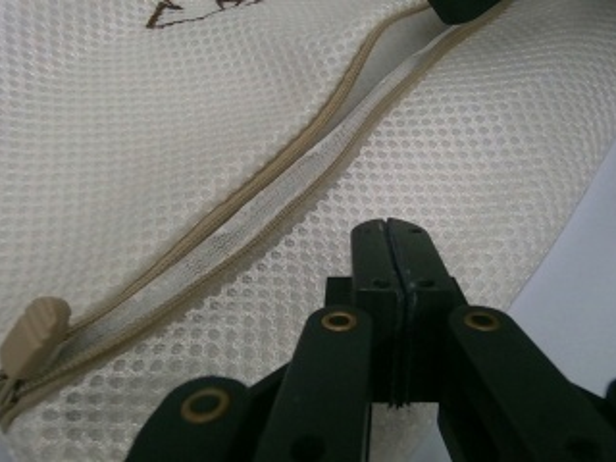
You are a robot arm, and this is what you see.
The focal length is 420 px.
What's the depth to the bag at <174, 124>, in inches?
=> 5.7
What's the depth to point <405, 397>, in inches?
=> 3.0
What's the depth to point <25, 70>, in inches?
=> 6.1
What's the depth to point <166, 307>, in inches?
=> 3.9
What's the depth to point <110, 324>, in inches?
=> 4.2
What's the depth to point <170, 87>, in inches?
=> 6.0
